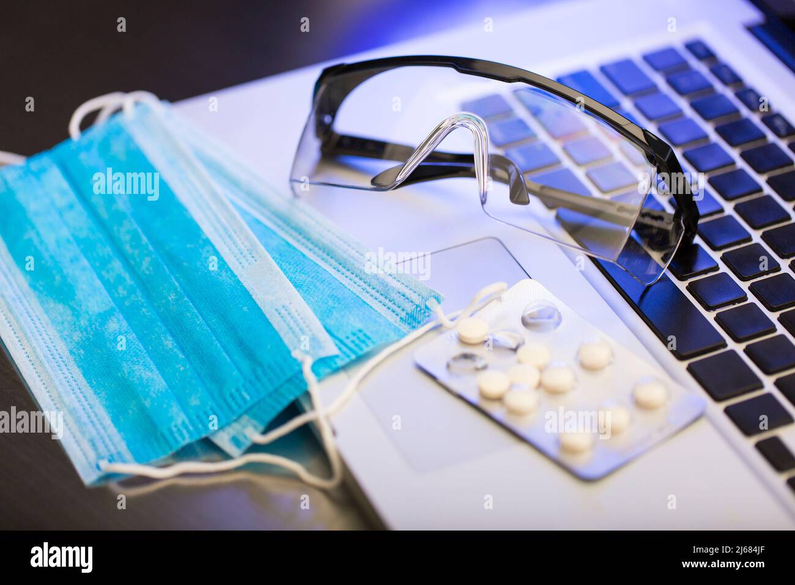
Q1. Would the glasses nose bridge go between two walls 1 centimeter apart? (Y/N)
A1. N

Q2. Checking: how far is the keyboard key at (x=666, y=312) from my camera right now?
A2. 47.7 centimeters.

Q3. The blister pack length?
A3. Maybe 8.9 centimeters.

